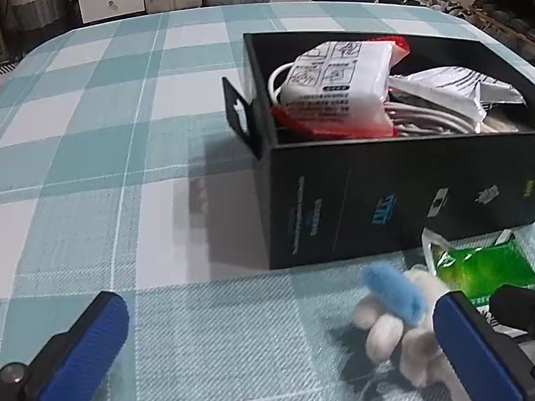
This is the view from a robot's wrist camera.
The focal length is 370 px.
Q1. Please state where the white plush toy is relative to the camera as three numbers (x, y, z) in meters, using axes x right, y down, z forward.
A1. (0.054, 0.068, 0.120)

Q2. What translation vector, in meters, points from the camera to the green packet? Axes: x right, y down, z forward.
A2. (0.094, 0.040, 0.155)

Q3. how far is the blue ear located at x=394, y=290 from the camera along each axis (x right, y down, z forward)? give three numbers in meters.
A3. (0.043, 0.039, 0.131)

